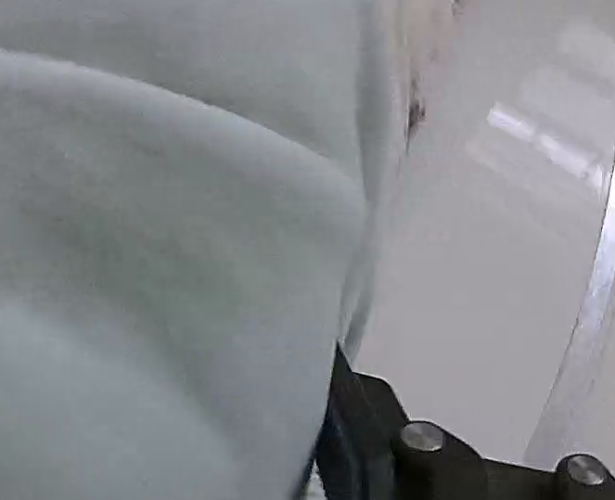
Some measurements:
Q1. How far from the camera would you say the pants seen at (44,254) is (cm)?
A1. 7.5 cm.

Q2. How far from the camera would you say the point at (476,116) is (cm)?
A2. 75.6 cm.

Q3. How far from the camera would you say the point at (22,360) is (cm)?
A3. 6.8 cm.

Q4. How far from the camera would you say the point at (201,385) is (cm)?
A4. 8.4 cm.

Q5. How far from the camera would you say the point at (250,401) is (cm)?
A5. 8.8 cm.

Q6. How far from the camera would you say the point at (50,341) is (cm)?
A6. 7.2 cm.

